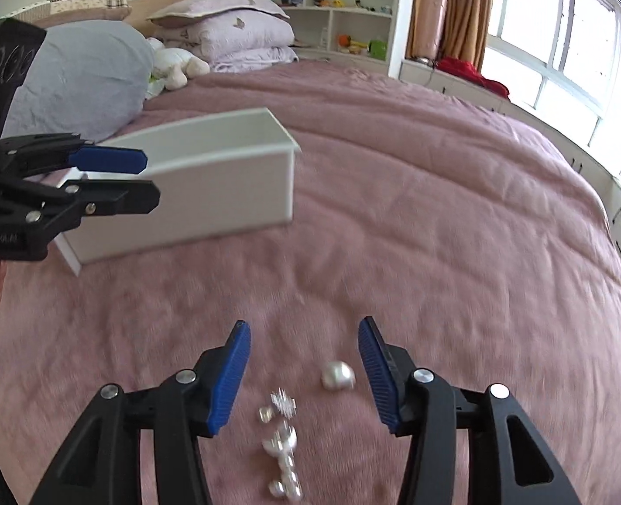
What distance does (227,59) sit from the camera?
894mm

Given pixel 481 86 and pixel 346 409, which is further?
pixel 481 86

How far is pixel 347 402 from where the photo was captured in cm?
17.7

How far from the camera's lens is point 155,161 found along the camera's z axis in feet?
1.107

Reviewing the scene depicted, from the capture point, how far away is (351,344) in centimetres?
20.9

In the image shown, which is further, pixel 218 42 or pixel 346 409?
pixel 218 42

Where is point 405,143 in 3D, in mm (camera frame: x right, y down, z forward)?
(179, -206, 456)

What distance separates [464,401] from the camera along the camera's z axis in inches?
2.48

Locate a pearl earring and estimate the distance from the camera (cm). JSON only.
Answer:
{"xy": [338, 375], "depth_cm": 18.4}

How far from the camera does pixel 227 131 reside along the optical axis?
1.147ft

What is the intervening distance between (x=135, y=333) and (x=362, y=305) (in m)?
0.205

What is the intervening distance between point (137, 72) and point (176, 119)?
0.185m

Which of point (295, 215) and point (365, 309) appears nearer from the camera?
point (365, 309)

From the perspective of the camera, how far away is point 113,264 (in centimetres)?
24.2

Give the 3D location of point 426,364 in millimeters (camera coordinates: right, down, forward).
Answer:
(97, 93, 195)

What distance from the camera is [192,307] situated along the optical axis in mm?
218

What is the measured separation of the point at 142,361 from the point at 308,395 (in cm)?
13.8

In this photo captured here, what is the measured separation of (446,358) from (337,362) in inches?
3.79

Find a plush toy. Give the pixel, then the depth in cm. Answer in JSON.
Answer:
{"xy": [175, 63], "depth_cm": 72.7}

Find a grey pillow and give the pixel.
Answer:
[83,74]
